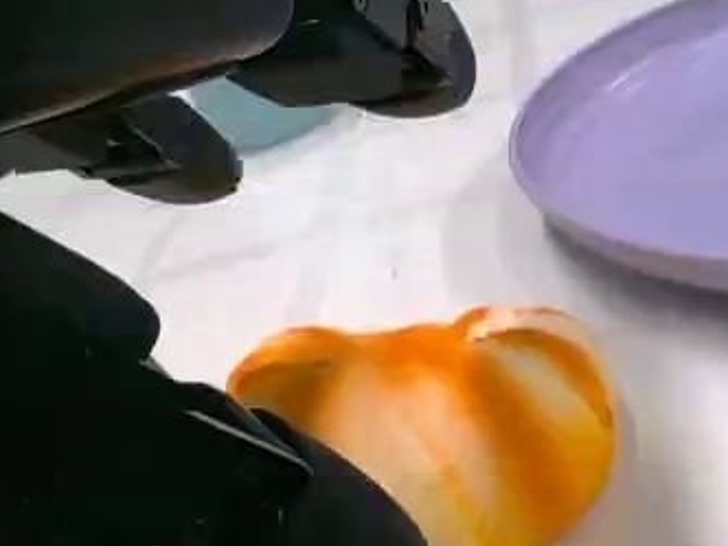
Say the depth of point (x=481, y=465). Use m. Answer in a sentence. Looking through the camera, point (x=481, y=465) is about 0.180 meters away.
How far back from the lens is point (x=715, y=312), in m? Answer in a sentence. The estimated depth of point (x=715, y=312) from the camera is 0.240 meters.
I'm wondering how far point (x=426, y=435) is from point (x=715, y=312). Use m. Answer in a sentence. From point (x=715, y=312) to point (x=426, y=435) it is 0.103 meters.
